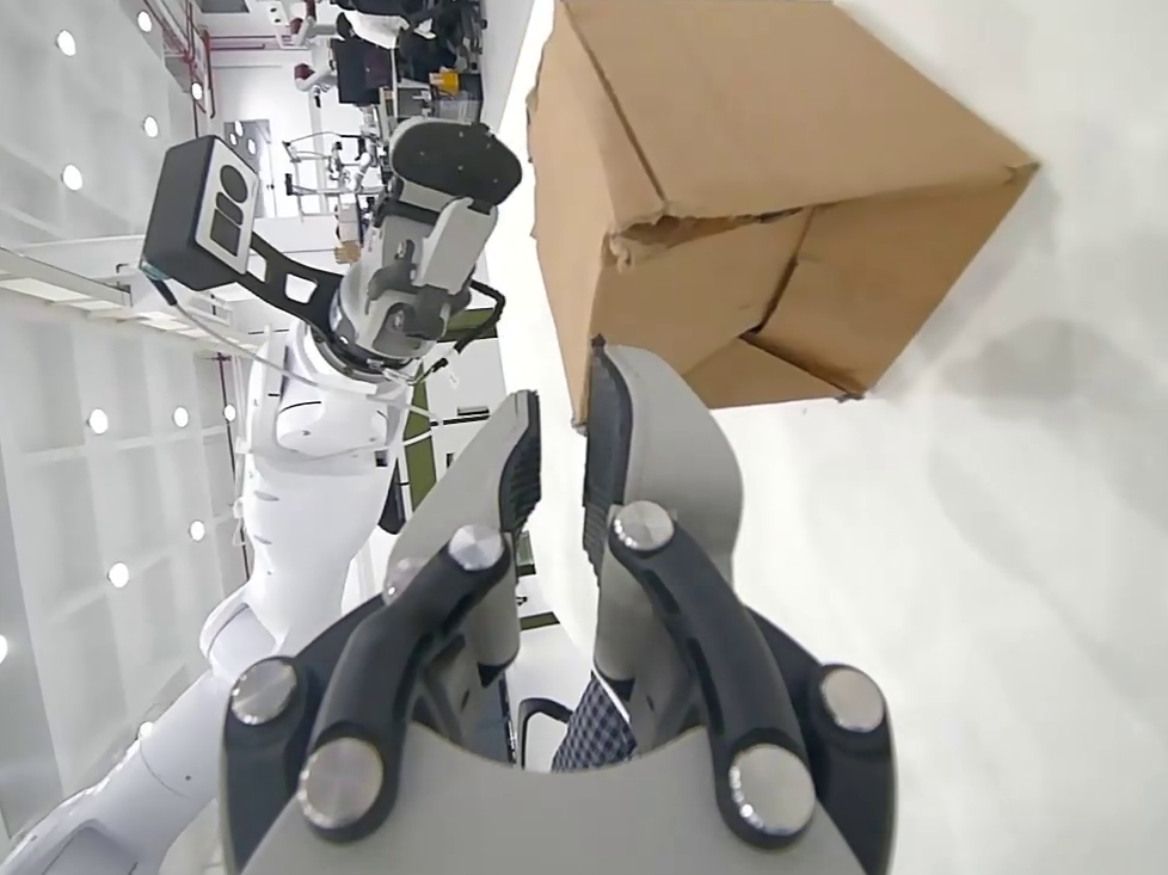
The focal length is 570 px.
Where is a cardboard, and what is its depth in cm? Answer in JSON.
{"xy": [760, 198], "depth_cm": 10.4}
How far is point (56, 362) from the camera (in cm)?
447.9
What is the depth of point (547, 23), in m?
0.415
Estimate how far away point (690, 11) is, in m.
0.133
